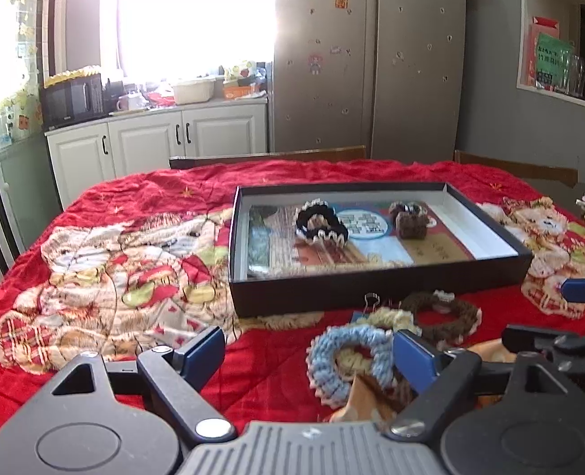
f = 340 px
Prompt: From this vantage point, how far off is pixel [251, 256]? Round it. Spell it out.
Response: Thirty-six centimetres.

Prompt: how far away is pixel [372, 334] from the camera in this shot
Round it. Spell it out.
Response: Twenty-three centimetres.

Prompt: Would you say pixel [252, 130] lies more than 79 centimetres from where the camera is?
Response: Yes.

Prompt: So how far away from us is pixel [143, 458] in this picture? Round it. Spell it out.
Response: Five centimetres.

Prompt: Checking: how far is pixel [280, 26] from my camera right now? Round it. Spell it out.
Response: One hundred nineteen centimetres.

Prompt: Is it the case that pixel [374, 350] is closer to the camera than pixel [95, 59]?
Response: Yes.

